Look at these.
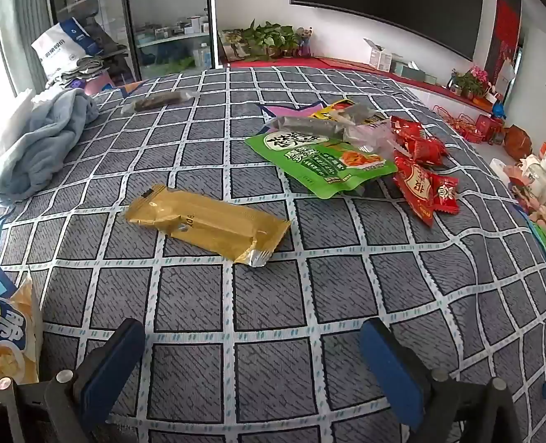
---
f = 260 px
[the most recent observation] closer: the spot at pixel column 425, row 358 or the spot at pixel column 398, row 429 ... the spot at pixel column 398, row 429
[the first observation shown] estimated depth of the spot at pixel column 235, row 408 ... 0.093 m
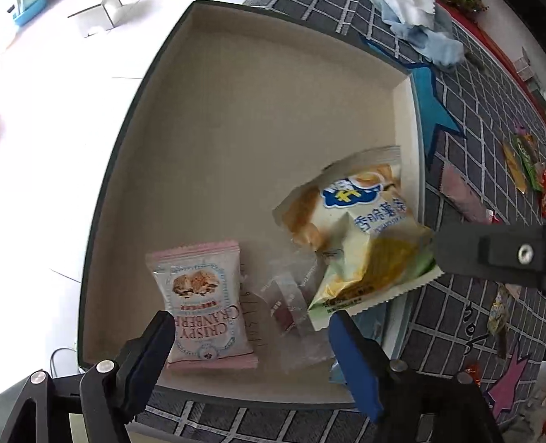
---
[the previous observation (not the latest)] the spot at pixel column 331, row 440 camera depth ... 0.083 m
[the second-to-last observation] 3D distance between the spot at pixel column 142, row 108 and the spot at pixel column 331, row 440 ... 0.413 m
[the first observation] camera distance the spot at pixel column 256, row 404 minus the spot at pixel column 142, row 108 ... -0.213 m
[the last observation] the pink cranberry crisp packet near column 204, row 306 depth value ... 0.134 m
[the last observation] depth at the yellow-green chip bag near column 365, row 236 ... 0.122 m
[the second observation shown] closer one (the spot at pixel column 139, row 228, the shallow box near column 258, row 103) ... the spot at pixel column 139, row 228
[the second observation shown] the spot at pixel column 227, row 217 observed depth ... 0.158 m
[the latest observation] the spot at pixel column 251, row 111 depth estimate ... 0.175 m
